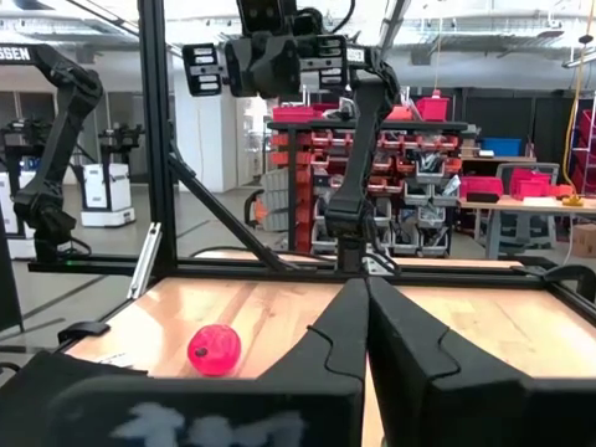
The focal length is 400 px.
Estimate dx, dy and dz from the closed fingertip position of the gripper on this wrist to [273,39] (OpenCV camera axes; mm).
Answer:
(-43, -213, 318)

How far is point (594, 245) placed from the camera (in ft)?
11.044

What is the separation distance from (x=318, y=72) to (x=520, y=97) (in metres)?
4.389

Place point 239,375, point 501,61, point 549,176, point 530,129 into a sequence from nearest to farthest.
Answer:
1. point 239,375
2. point 549,176
3. point 530,129
4. point 501,61

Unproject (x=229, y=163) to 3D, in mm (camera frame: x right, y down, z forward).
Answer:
(-876, -774, 5257)

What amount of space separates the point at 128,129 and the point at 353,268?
4972mm

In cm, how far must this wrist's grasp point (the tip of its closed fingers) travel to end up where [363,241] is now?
65.3

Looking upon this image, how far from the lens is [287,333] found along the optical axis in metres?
0.562

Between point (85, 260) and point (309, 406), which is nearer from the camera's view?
point (309, 406)

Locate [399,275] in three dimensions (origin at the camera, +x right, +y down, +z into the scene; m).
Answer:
(0.191, 0.097, 0.747)

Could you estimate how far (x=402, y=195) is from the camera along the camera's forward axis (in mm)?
2285

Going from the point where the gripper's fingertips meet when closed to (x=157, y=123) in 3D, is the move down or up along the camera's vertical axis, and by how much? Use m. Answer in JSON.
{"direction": "up", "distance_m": 0.197}

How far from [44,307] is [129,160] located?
297.7 cm

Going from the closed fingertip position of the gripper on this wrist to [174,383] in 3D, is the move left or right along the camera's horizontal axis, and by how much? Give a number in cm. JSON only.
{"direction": "left", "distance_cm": 2.9}

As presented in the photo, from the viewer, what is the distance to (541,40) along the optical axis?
4417 millimetres

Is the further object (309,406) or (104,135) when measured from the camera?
(104,135)

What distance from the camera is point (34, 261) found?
837mm

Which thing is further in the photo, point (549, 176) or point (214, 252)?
point (549, 176)

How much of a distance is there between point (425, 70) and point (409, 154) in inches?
116.59

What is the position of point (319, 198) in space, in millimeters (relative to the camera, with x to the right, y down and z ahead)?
(145, -164, 2611)

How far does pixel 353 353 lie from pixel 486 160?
3.768 meters

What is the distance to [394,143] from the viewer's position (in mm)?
2257

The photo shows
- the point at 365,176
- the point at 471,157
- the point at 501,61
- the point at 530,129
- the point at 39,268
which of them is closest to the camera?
the point at 365,176

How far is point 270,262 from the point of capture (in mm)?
772

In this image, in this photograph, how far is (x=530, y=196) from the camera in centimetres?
239.1

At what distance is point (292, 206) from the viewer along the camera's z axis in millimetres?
2704

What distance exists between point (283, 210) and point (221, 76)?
237.0cm
